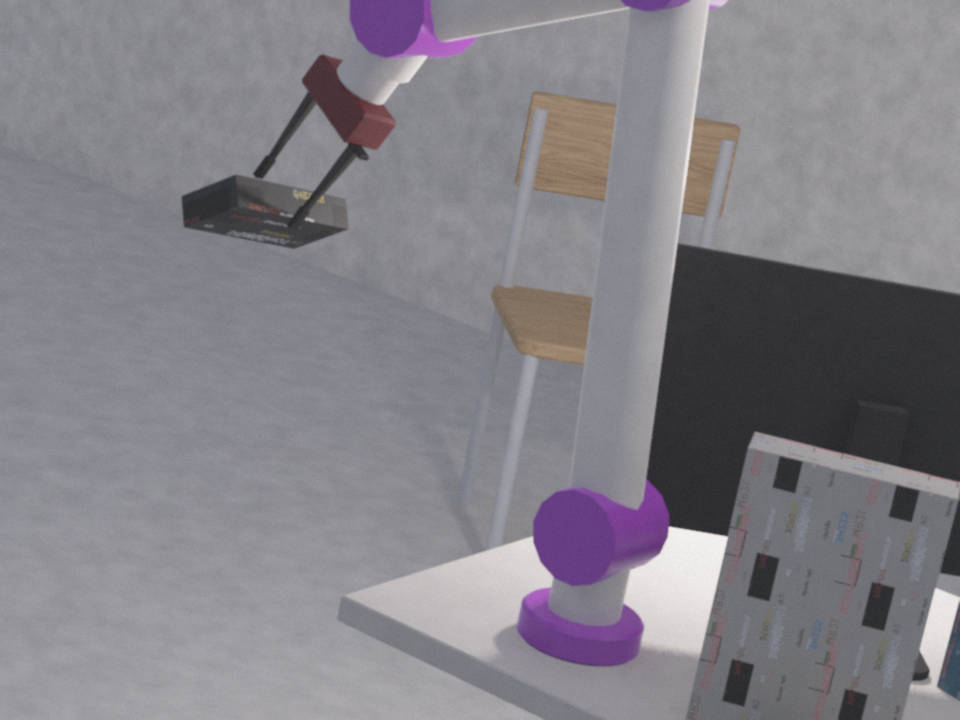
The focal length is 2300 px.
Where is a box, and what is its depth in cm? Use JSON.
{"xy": [262, 212], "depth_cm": 253.1}
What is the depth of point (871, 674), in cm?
221.1
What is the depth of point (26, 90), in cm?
694.3
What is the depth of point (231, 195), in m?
2.507
